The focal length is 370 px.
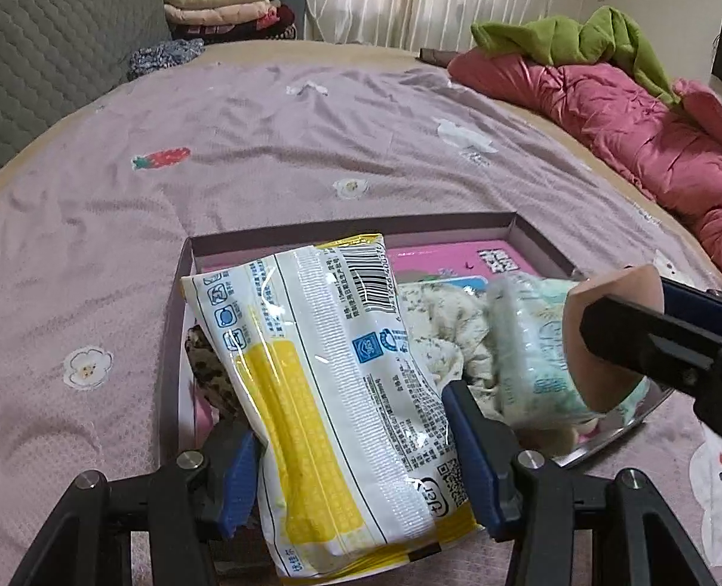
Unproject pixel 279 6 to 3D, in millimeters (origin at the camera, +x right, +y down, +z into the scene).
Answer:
(-503, -1757, 1700)

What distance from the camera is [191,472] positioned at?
69mm

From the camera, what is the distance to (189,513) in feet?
0.19

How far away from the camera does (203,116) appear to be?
478 mm

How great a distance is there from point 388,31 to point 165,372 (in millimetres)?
2809

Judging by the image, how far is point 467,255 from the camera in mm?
317

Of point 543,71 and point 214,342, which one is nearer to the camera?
point 214,342

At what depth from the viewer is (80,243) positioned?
0.860ft

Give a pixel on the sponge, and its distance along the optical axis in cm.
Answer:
[597, 381], 10.0 cm

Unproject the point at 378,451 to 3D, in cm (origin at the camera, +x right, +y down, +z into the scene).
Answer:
(0.5, 4.4, 9.6)

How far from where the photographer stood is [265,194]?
34.9 cm

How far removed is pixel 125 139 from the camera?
41.3 cm

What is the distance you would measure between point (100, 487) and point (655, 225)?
0.68 metres

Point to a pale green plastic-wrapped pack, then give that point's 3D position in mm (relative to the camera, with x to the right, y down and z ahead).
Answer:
(534, 353), at (80, 28, 155)

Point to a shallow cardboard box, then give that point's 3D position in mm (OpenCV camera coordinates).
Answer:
(175, 353), at (-105, 34, 188)

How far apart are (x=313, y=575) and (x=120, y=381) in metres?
0.18

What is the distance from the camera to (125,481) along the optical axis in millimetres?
66

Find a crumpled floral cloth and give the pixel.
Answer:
[443, 329]

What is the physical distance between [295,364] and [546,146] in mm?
620

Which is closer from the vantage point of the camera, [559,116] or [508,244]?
[508,244]

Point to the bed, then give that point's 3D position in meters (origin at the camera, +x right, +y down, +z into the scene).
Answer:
(67, 209), at (-0.314, -0.089, 0.292)

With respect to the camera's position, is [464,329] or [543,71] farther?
[543,71]

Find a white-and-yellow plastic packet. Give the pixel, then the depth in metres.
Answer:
(330,384), 0.102 metres
